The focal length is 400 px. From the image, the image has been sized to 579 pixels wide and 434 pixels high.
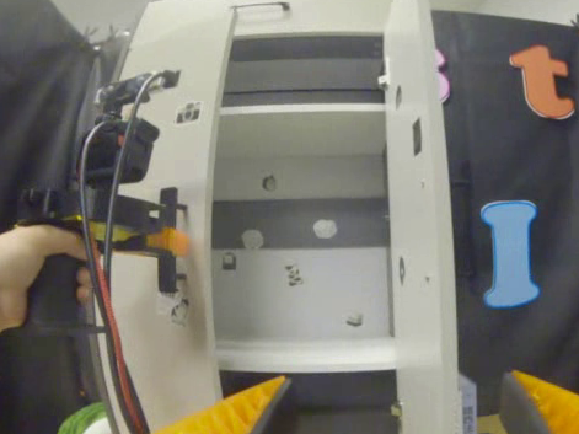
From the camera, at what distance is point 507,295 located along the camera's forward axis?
0.803 m

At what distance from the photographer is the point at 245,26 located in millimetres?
598

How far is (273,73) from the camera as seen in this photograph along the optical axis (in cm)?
76.0

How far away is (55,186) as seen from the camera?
104.0cm

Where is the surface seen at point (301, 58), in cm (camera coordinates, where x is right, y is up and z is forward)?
(0.9, 33.6, 68.8)

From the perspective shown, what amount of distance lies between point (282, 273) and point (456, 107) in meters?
0.635

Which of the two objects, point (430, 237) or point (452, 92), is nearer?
point (430, 237)

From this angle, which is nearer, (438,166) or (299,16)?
(438,166)

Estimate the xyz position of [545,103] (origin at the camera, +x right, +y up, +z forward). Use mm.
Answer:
(659, 353, 840)

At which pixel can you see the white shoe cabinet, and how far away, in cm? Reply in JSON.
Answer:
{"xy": [305, 12], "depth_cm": 59.4}

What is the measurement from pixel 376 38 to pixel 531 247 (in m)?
0.651

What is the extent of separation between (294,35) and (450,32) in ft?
2.083

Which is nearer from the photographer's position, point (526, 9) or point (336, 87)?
point (336, 87)

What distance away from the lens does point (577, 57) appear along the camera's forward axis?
844 millimetres

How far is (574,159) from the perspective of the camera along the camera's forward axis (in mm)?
806

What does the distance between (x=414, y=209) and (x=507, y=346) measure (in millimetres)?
682

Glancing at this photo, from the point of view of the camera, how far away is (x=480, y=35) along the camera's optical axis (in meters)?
0.935

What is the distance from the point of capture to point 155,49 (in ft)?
1.962
